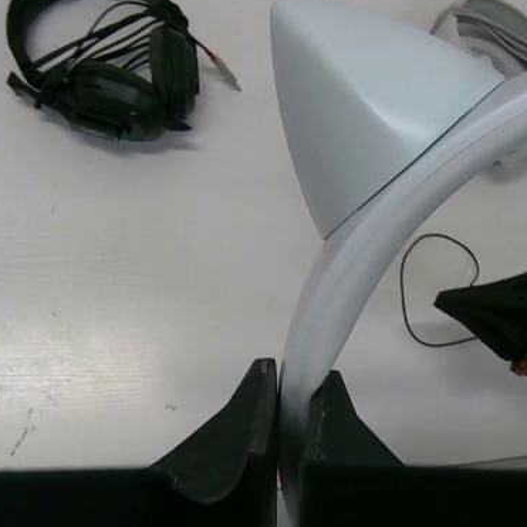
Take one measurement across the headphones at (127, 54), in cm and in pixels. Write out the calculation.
Physical size: about 15.8 cm
Edges: (13, 54), (195, 54)
Apparent size = 195 - 13 = 182 px
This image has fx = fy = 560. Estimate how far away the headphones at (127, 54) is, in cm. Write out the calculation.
Depth = focal length * physical size / apparent size = 560 * 15.8 / 182 = 48.6 cm
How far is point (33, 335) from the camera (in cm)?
48.5
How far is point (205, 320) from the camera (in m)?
0.54
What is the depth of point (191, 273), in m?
0.54
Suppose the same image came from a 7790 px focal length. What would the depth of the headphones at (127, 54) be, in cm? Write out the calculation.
Depth = focal length * physical size / apparent size = 7790 * 15.8 / 182 = 676.3 cm
